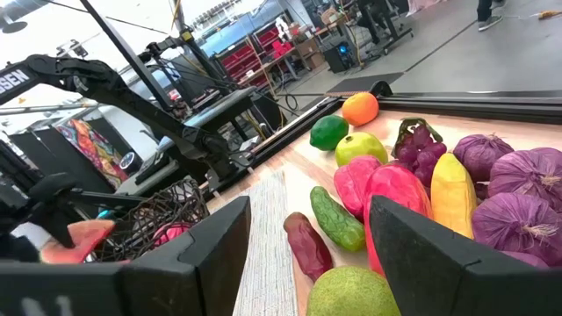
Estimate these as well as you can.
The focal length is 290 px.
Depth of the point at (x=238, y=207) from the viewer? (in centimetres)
Estimated at 9.3 centimetres.
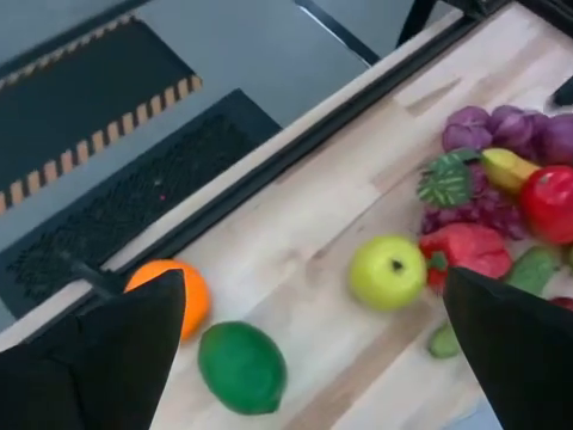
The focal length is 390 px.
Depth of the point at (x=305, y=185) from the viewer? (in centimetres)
Estimated at 44.7 centimetres.
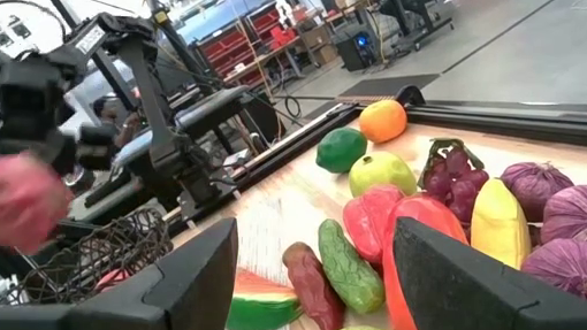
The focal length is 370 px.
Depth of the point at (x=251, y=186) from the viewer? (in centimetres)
Estimated at 75.8 centimetres.
